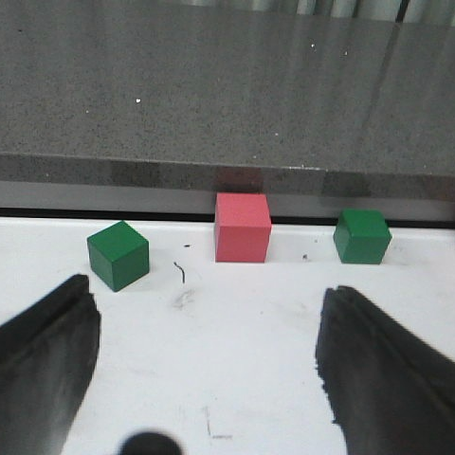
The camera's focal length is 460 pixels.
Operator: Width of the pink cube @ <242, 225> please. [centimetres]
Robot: It measures about 6.3 cm.
